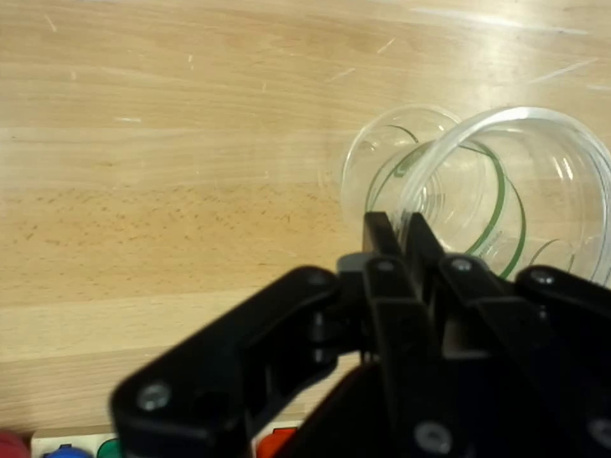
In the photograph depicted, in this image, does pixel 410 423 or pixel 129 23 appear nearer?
pixel 410 423

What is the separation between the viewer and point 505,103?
16.08 inches

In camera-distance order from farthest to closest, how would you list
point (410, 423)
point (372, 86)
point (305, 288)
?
point (372, 86)
point (305, 288)
point (410, 423)

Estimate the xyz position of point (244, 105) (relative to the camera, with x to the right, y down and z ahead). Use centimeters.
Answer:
(-4.6, -9.4, 35.6)

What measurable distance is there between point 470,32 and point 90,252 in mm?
351

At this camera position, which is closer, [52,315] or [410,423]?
[410,423]

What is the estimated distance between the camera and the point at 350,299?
119mm

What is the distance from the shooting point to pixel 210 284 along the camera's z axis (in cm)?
37.3

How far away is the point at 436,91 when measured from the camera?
0.390 meters

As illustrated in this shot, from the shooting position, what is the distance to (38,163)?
330mm

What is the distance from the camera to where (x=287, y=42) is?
355mm

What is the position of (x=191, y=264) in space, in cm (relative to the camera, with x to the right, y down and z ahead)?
(-8.8, 2.8, 36.7)

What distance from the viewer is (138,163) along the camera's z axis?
0.345m

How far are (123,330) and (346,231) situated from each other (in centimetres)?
19.2

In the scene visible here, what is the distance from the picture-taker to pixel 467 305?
0.104 m

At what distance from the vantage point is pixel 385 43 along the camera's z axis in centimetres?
37.3

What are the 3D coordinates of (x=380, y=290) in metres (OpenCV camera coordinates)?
(0.018, 0.015, 0.111)

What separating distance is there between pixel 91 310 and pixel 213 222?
4.38 inches

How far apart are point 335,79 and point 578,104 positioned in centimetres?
23.7

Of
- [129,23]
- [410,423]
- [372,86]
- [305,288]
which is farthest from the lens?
[372,86]

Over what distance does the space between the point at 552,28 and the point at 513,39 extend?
4.1 centimetres

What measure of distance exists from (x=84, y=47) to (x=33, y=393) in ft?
0.836
